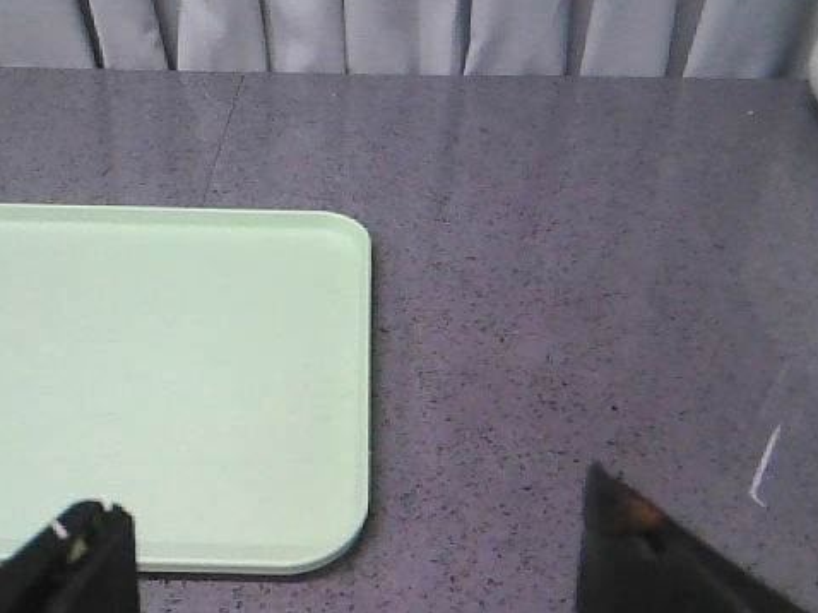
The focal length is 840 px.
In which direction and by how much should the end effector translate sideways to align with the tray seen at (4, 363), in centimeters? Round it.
Probably 17 cm left.
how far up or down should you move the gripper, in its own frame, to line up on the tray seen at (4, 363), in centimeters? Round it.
It's 10 cm down in the gripper's frame.
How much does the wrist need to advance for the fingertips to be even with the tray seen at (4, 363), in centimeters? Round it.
Close to 30 cm.
